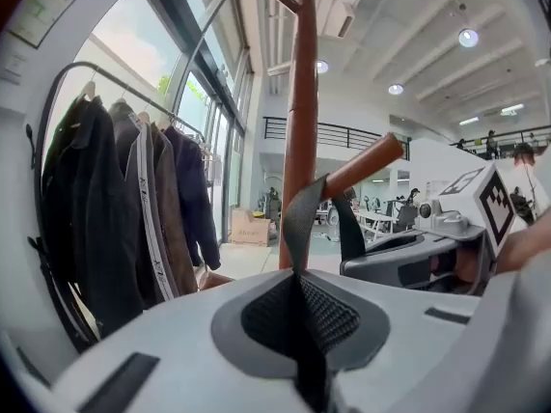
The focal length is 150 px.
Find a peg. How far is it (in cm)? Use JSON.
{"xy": [367, 162], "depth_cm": 9.2}
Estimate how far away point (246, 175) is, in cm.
354.9
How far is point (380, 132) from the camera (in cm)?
484.8
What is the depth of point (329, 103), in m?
4.583
